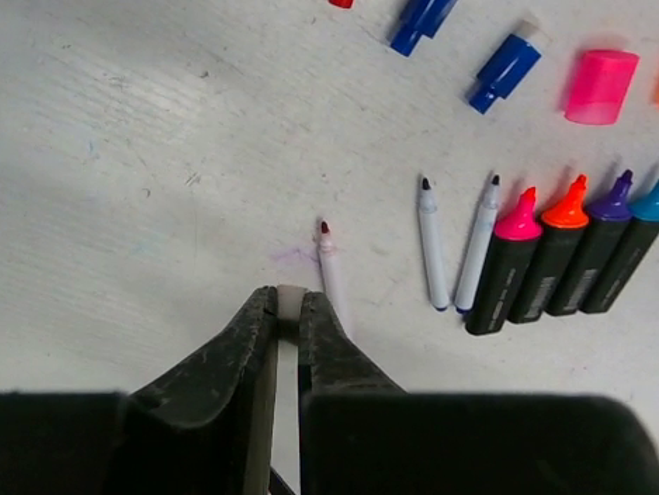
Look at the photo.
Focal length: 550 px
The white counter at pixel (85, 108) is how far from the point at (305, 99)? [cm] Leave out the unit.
8.5
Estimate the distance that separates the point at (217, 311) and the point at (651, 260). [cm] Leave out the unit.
27.4
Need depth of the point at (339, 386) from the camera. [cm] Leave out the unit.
8.2
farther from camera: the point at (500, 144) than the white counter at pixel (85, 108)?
yes
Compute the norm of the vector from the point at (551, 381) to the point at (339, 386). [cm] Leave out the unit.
36.9
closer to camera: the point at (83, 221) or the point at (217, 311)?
point at (83, 221)
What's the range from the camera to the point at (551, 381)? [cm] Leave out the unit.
40.6
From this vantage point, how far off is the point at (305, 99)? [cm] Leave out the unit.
22.5
